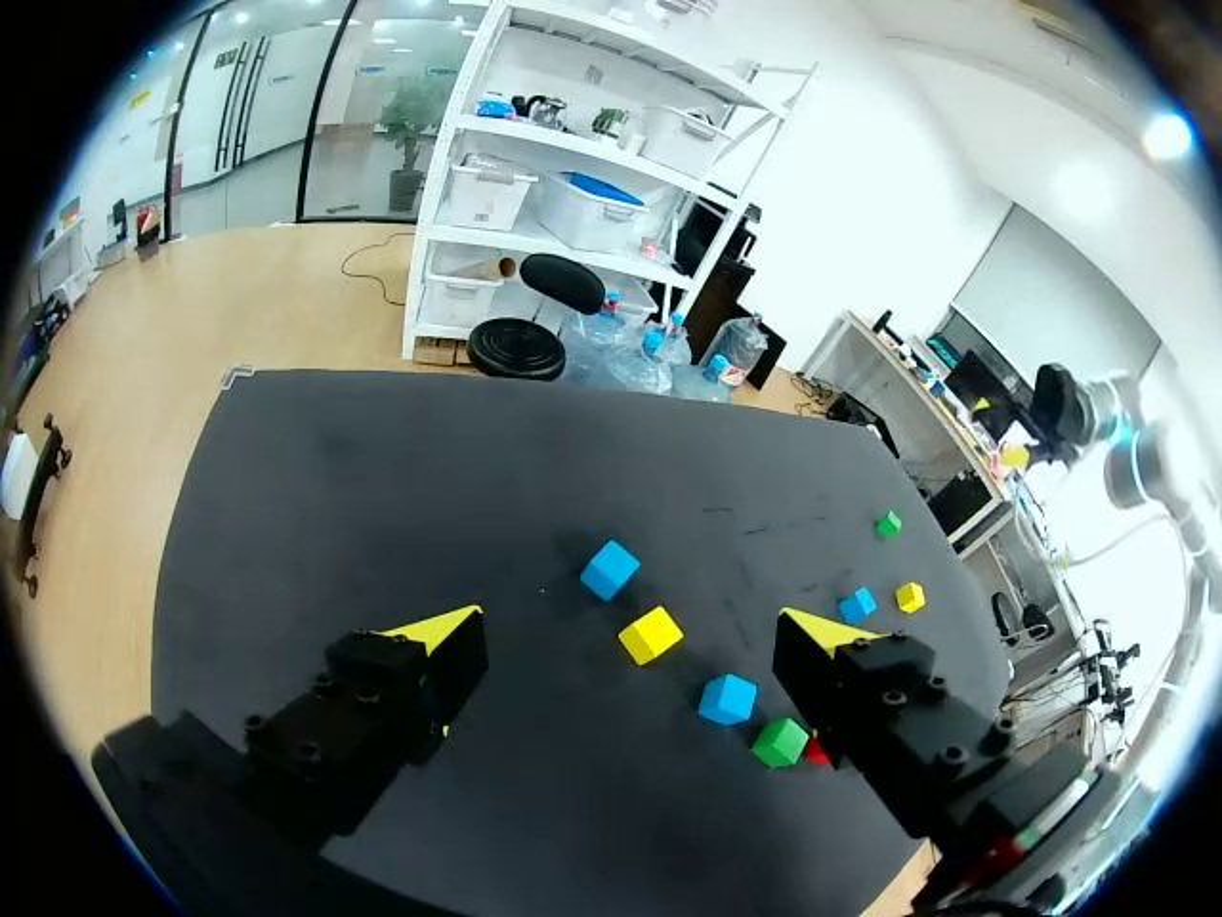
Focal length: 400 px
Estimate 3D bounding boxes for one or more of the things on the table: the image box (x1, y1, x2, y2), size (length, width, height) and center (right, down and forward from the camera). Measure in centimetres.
blue cube: [699, 674, 756, 726]; [3.7, 3.3, 3.0]; [8.3, 18.4, 25.5] cm
yellow cube: [619, 606, 684, 665]; [3.2, 3.0, 2.9]; [2.6, 13.2, 27.4] cm
blue cube: [580, 541, 642, 600]; [3.2, 3.0, 3.0]; [-0.4, 8.9, 30.0] cm

